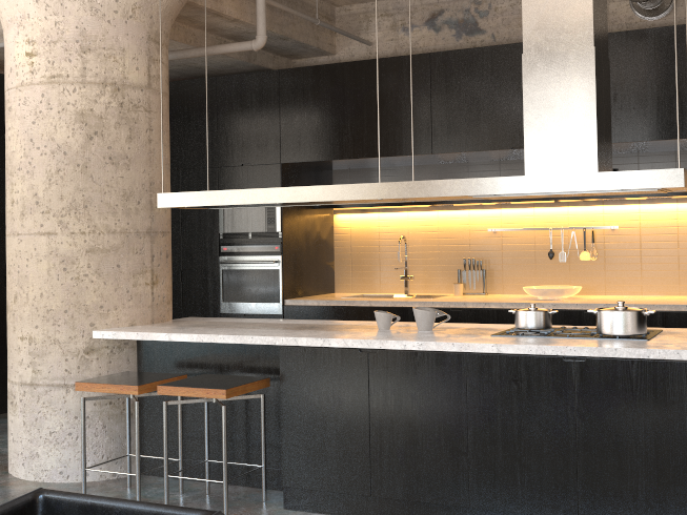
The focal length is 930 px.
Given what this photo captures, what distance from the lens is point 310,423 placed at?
5.11 metres

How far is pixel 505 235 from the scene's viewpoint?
8.46 meters

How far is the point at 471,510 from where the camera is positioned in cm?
473

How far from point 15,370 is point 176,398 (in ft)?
3.53

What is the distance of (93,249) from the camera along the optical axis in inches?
232

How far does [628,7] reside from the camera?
26.0 ft

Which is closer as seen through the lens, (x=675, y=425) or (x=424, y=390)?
(x=675, y=425)

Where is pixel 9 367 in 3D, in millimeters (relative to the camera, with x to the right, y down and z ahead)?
(-2164, 711, 6142)

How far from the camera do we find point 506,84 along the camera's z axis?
24.2 feet

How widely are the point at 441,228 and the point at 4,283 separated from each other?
13.1 feet

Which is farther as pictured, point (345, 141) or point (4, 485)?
point (345, 141)

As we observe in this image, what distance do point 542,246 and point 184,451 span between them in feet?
12.8

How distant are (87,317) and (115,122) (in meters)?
1.25

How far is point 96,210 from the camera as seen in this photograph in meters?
5.90

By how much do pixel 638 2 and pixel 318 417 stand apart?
4.39 meters

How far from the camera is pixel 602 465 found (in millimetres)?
4412

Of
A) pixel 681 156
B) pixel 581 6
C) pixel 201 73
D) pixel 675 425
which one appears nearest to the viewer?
pixel 675 425

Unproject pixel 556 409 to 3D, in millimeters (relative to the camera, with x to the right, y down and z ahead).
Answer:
(1021, 729, 4500)

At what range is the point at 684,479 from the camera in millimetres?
4246

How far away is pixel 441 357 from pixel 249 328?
1439 millimetres

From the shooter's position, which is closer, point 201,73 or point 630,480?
point 630,480

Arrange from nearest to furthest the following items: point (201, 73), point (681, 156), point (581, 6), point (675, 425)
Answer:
point (675, 425), point (581, 6), point (681, 156), point (201, 73)

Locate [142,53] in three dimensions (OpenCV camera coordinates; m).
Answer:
(-1.32, -1.34, 6.08)
